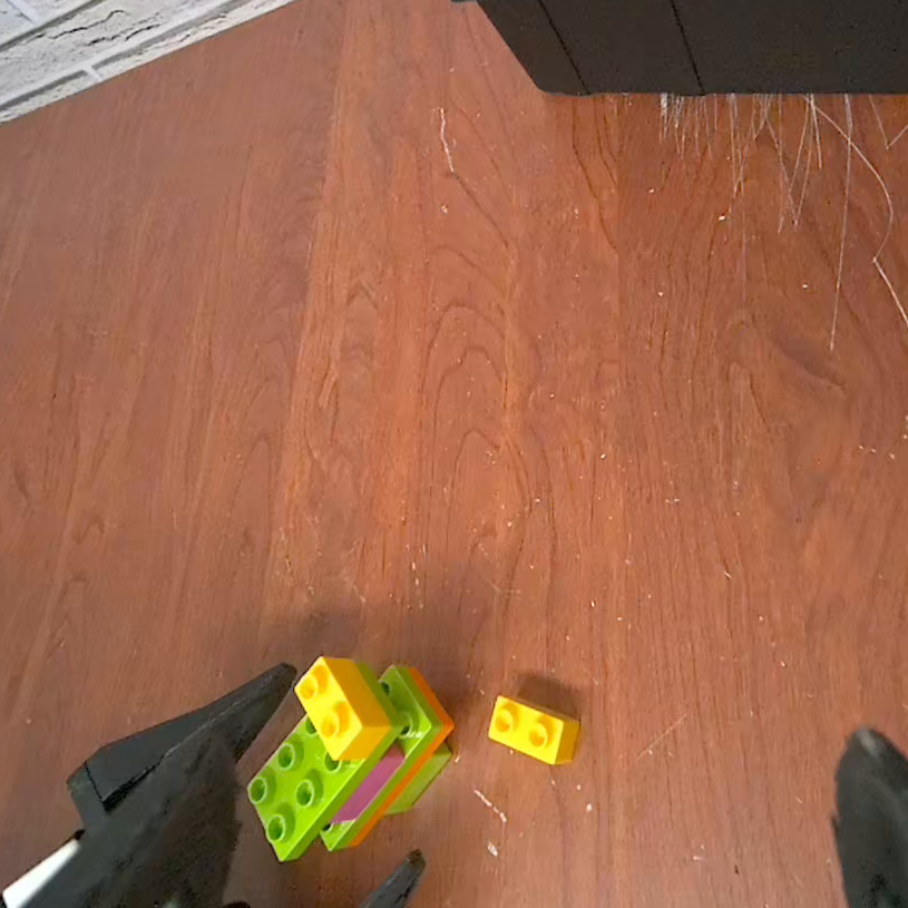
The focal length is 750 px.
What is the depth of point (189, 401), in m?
0.49
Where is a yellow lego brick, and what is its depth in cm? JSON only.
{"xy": [531, 730], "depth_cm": 30.8}
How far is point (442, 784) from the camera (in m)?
0.33
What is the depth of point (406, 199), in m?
0.47
